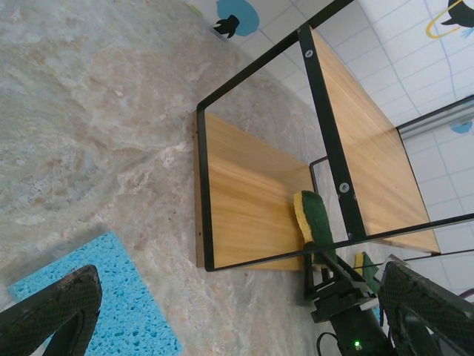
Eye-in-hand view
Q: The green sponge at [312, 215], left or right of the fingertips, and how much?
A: 4.5 in to the right
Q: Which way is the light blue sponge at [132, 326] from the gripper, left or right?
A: left
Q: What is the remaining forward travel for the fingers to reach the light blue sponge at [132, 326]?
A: 3.0 in
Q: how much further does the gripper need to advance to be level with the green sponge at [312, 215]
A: 11.8 in
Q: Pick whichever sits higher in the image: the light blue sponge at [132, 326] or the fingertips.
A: the fingertips
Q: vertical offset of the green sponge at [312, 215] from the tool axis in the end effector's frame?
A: 7.1 in down
